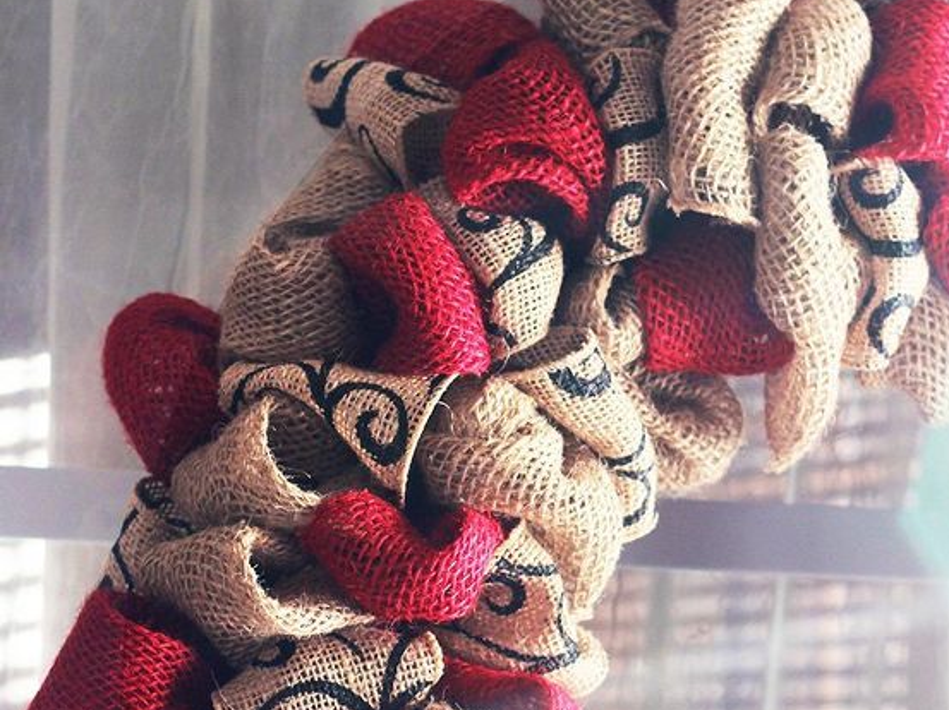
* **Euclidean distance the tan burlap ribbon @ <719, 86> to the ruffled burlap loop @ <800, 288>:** 7.8 centimeters.
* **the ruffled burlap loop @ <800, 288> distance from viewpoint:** 92.8 centimeters.
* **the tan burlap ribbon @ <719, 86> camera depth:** 91.8 centimeters.
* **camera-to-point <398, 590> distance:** 90.5 centimeters.
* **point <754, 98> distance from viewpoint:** 93.2 centimeters.
